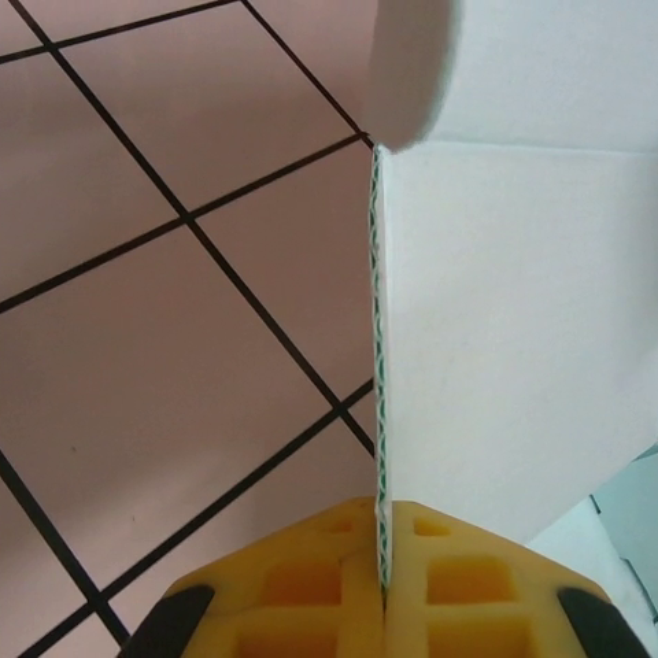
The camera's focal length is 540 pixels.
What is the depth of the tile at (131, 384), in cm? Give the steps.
Real size: about 9.4 cm
Edge pixels: (18, 468), (244, 302)
Size in pixels = sqrt((244 - 18)^2 + (468 - 302)^2) = 280 px
Distance = focal length * real size / size in pixels = 540 * 9.4 / 280 = 18.1 cm
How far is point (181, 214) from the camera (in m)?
0.222
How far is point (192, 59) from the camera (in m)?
0.254
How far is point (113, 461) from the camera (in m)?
0.179
